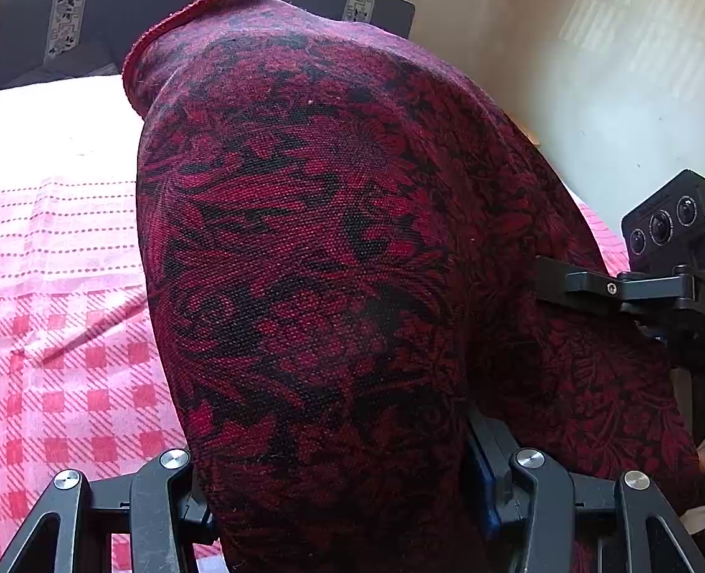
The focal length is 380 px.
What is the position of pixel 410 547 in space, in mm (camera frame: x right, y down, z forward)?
(14, 63, 77)

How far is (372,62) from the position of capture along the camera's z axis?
10.0cm

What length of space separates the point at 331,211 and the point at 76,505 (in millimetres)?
86

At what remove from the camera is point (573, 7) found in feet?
4.253

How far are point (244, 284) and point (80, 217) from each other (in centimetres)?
23.2

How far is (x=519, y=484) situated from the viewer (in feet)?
0.247

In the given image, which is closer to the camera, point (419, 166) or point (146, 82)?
point (419, 166)

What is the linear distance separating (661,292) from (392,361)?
0.129 meters

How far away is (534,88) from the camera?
162.3cm

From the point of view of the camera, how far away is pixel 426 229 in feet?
0.271

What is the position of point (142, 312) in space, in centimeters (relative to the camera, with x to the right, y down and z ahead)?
(-11.3, 1.4, 18.5)

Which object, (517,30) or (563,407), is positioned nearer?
(563,407)

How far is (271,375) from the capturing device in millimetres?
68

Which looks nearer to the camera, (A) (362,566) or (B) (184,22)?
(A) (362,566)

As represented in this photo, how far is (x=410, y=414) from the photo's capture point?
2.95 inches

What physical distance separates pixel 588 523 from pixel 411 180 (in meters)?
0.090

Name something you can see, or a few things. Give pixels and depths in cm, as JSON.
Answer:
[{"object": "dark red floral knit garment", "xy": [349, 249], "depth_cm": 7.6}]

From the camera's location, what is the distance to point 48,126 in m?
0.292
